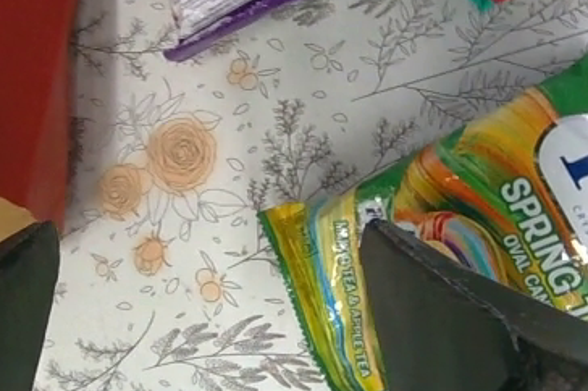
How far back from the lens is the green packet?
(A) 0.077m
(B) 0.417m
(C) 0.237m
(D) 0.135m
C
